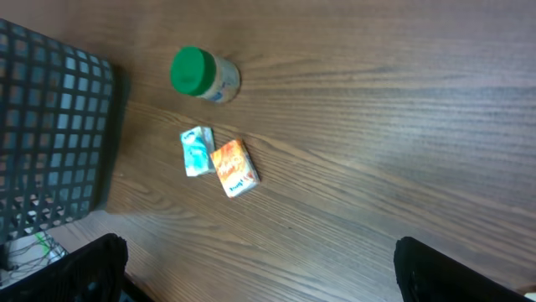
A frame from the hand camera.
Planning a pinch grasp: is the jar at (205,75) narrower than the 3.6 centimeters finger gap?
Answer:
No.
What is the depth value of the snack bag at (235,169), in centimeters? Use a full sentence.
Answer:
Seen from the camera, the snack bag at (235,169) lies at a depth of 39.5 centimeters.
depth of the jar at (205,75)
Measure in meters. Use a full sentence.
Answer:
In this image, the depth of the jar at (205,75) is roughly 0.358 meters.
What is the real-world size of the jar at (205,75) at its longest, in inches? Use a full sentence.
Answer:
Measured along its longest side, the jar at (205,75) is about 3.9 inches.
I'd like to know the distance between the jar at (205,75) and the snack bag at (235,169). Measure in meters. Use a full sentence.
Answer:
The 3D distance between the jar at (205,75) and the snack bag at (235,169) comes to 0.136 meters.
